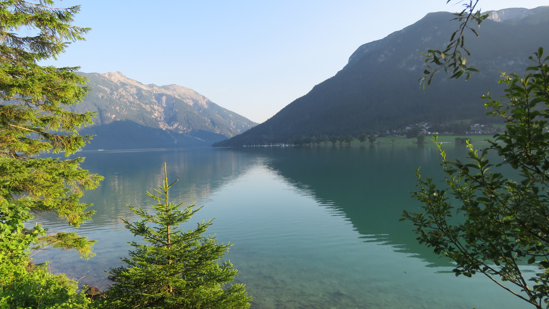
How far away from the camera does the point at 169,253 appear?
24.8 ft

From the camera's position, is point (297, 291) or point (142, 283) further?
point (297, 291)

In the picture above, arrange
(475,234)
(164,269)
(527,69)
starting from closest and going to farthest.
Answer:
(527,69) < (475,234) < (164,269)

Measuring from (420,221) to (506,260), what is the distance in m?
1.21

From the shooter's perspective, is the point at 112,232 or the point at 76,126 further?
the point at 112,232

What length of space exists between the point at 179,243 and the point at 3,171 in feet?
20.3

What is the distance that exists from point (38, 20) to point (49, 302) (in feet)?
33.0

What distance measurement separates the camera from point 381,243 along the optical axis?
20781 millimetres

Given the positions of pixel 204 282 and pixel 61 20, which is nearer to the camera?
pixel 204 282

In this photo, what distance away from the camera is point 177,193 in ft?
141

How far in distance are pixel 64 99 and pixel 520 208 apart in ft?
46.1

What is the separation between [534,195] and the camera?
350cm

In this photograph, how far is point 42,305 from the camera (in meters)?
6.51

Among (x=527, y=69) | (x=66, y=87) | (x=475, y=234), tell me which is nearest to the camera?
(x=527, y=69)

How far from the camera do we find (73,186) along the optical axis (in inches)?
457

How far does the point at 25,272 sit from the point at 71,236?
3.31m

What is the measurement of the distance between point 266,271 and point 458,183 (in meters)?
13.7

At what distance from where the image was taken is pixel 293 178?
55500mm

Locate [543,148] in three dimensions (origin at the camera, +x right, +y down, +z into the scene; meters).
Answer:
(3.14, -0.07, 3.31)

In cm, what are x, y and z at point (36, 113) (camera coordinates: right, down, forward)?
(-878, -150, 1042)

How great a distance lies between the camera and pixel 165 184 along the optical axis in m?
7.85

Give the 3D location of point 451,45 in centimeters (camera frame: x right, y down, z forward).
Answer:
(207, -126, 329)

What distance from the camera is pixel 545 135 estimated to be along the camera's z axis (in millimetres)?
3119
